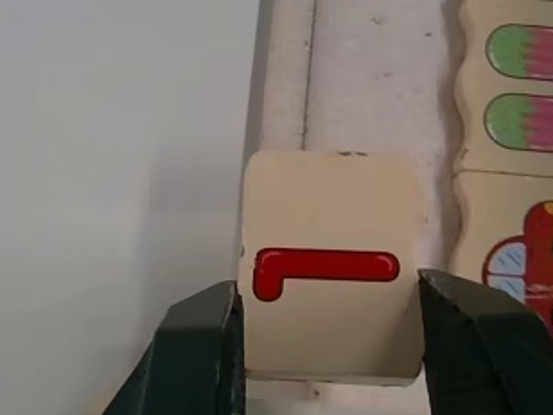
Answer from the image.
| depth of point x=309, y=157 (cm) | 10.8 |
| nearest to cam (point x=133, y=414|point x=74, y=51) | point x=133, y=414 |
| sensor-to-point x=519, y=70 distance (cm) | 13.6 |
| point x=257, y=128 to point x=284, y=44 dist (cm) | 1.8 |
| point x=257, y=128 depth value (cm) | 13.9 |
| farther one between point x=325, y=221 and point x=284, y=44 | point x=284, y=44 |
